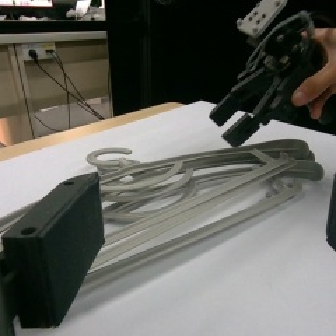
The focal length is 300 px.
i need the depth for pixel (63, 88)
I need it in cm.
180.0 cm

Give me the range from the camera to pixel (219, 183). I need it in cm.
38.6 cm

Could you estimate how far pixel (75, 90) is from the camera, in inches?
72.7 in

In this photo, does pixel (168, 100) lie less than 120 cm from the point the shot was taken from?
nope

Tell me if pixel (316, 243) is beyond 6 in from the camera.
yep

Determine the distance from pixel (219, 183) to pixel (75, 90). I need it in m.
1.654 m

